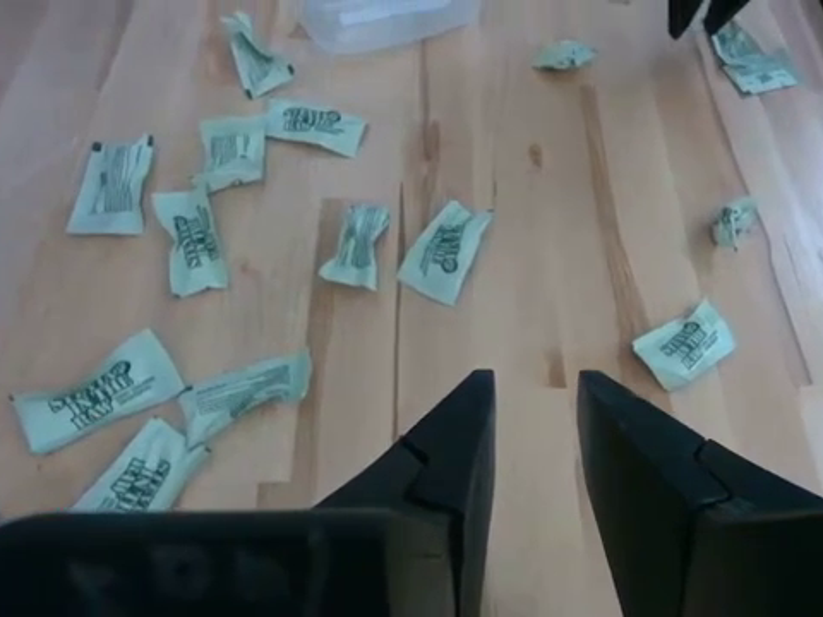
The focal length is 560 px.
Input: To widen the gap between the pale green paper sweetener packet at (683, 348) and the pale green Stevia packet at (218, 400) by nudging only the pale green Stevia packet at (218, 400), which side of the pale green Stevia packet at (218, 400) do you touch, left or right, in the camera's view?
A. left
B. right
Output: B
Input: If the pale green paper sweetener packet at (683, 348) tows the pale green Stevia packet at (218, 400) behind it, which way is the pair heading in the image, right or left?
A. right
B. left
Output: A
